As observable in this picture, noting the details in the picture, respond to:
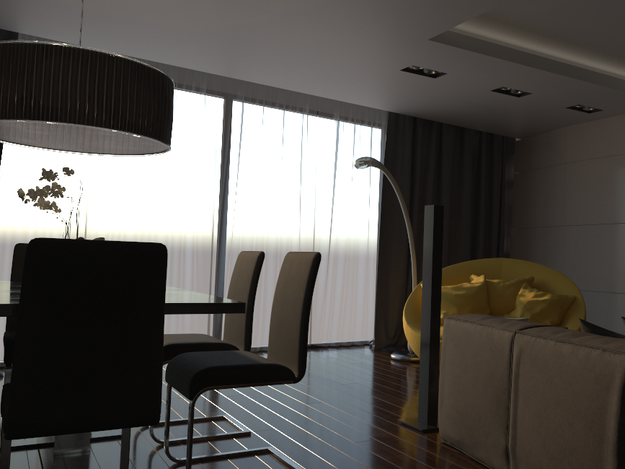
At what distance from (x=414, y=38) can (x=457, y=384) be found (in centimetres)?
251

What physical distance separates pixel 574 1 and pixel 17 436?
3898mm

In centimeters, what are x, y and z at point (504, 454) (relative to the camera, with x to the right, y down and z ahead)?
(82, 94, 263)

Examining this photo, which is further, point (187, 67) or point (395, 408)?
point (187, 67)

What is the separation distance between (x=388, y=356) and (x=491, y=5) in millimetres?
3626

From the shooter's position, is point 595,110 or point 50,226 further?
point 595,110

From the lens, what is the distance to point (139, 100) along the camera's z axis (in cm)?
271

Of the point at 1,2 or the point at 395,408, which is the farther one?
the point at 1,2

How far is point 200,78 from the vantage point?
19.9 ft

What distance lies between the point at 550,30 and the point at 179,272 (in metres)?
3.77

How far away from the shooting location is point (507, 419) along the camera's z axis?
8.61 feet

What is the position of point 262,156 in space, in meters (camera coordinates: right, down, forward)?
(-0.49, -0.77, 6.42)

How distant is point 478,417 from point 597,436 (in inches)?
31.4

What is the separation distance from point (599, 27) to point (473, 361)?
2.90 metres

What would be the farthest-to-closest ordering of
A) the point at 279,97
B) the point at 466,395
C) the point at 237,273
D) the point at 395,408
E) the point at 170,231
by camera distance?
1. the point at 279,97
2. the point at 170,231
3. the point at 395,408
4. the point at 237,273
5. the point at 466,395

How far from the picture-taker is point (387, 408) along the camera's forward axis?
4027 mm

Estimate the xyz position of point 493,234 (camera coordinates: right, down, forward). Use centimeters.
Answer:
(219, 1, 750)

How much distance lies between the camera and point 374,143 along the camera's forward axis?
7122 millimetres

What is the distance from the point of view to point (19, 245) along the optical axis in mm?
3882

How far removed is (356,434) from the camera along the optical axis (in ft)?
11.2

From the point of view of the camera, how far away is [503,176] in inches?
298

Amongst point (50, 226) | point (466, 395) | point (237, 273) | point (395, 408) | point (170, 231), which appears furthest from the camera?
point (170, 231)

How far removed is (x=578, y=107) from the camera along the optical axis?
19.4 feet
